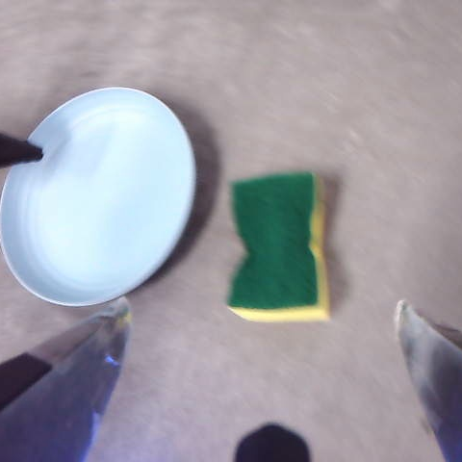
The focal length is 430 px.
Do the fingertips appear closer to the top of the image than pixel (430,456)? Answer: Yes.
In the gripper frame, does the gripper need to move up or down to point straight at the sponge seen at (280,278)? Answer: It's down in the gripper's frame.
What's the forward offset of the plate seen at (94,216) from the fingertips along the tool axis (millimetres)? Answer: 268 mm.
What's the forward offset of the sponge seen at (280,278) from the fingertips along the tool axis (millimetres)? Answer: 145 mm.
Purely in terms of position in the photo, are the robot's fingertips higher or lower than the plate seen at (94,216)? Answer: The robot's fingertips are lower in the photo.
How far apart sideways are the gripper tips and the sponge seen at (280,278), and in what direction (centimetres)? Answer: Probably 1.1 cm to the right.
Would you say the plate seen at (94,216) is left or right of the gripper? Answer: For the plate seen at (94,216), it's left.
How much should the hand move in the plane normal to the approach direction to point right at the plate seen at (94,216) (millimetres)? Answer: It's 158 mm to the left and 63 mm down.
